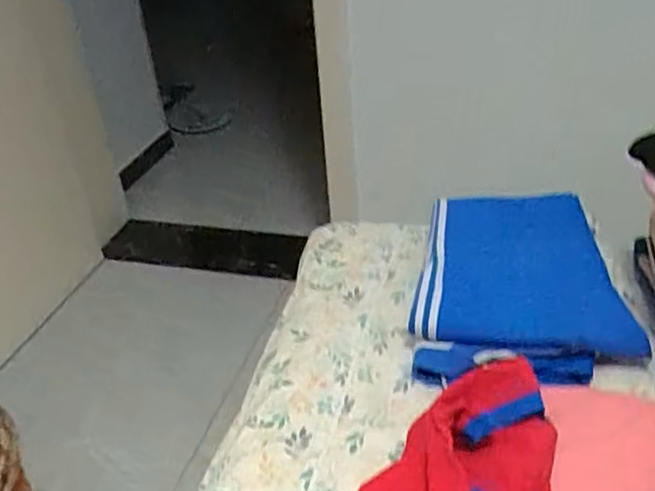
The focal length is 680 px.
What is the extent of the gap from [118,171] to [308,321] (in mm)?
1822

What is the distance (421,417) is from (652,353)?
0.33m

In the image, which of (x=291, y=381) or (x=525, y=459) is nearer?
(x=525, y=459)

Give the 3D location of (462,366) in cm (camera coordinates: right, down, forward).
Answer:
(18.3, 16.4, 91.4)

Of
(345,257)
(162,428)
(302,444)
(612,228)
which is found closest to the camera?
(302,444)

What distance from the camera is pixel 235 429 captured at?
0.90 metres

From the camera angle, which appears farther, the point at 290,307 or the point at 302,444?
the point at 290,307

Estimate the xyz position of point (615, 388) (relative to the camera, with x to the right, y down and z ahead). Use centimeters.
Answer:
(38.0, 18.8, 88.2)

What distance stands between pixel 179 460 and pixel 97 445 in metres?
0.19

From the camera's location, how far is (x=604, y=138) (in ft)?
3.21

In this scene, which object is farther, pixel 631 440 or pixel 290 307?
pixel 290 307

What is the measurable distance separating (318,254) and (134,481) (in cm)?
71.8

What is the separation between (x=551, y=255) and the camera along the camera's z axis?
104.2 centimetres

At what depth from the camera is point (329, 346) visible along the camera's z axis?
3.291 feet

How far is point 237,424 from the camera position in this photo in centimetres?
90.7

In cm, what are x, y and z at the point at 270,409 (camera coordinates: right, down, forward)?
(-7.6, 22.0, 91.2)

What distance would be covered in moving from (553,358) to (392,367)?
0.723ft

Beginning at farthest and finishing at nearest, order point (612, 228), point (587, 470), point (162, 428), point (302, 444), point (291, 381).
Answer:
point (162, 428) → point (612, 228) → point (291, 381) → point (302, 444) → point (587, 470)

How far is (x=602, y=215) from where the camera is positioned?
1.09 m

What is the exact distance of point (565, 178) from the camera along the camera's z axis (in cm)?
113.8

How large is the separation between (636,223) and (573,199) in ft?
0.36

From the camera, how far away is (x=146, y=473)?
1.55 meters

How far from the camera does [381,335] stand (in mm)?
1005
